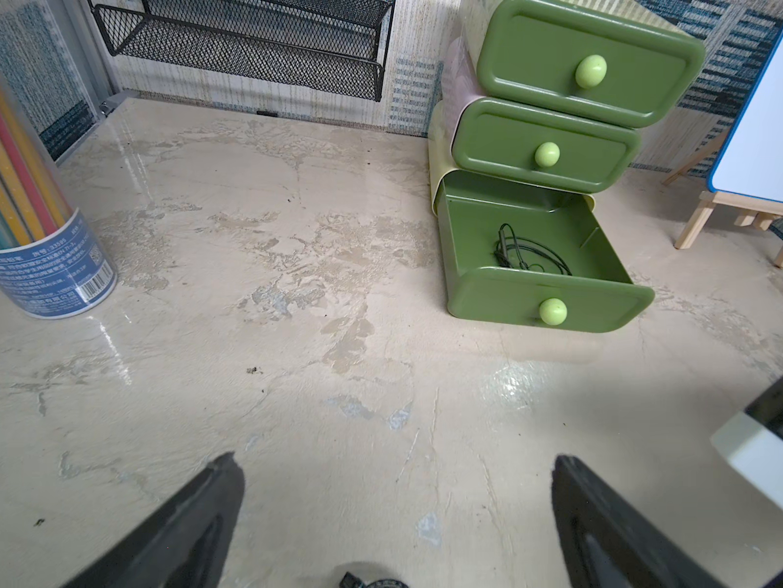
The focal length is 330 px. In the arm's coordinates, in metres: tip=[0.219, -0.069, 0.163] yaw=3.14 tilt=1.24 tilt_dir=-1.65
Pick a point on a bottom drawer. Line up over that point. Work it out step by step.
Bottom drawer: at (492, 292)
Spot straight below the gripper: (353, 550)
Gap right in the image ≈ 0.107 m
Gap up in the image ≈ 0.175 m
Image right, in the arm's axes = (cos(yaw), sin(yaw)) = (cos(3.14), sin(3.14)) = (-1.000, 0.002)
Image up, in the arm's axes = (-sin(yaw), cos(yaw)) = (-0.002, -1.000)
Move = gap right × image right + gap up × image up = 0.107 × (-1.000, 0.002) + 0.175 × (-0.002, -1.000) = (-0.107, -0.175) m
Target = tip + move = (0.219, -0.069) + (-0.107, -0.175) = (0.112, -0.244) m
Length of the move = √((-0.107)² + (-0.175)²) = 0.205 m
Already lined up (within 0.02 m)? 0.205 ≥ 0.02, so no
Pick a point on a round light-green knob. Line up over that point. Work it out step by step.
Round light-green knob: at (593, 68)
Spot straight below the gripper: (353, 550)
Gap right in the image ≈ 0.159 m
Gap up in the image ≈ 0.286 m
Image right, in the arm's axes = (cos(yaw), sin(yaw)) = (cos(3.14), sin(3.14)) = (-1.000, 0.002)
Image up, in the arm's axes = (-sin(yaw), cos(yaw)) = (-0.002, -1.000)
Move = gap right × image right + gap up × image up = 0.159 × (-1.000, 0.002) + 0.286 × (-0.002, -1.000) = (-0.160, -0.286) m
Target = tip + move = (0.219, -0.069) + (-0.160, -0.286) = (0.059, -0.355) m
Length of the move = √((-0.160)² + (-0.286)²) = 0.328 m
Already lined up (within 0.02 m)? 0.328 ≥ 0.02, so no
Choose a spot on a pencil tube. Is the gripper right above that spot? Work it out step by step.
Pencil tube: at (32, 219)
Spot straight below the gripper: (353, 550)
Gap right in the image ≈ -0.229 m
Gap up in the image ≈ 0.148 m
Image right, in the arm's axes = (cos(yaw), sin(yaw)) = (cos(3.14), sin(3.14)) = (-1.000, 0.002)
Image up, in the arm's axes = (-sin(yaw), cos(yaw)) = (-0.002, -1.000)
Move = gap right × image right + gap up × image up = -0.229 × (-1.000, 0.002) + 0.148 × (-0.002, -1.000) = (0.229, -0.148) m
Target = tip + move = (0.219, -0.069) + (0.229, -0.148) = (0.448, -0.217) m
Length of the move = √(0.229² + (-0.148)²) = 0.273 m
Lined up (within 0.02 m)? 0.273 ≥ 0.02, so no
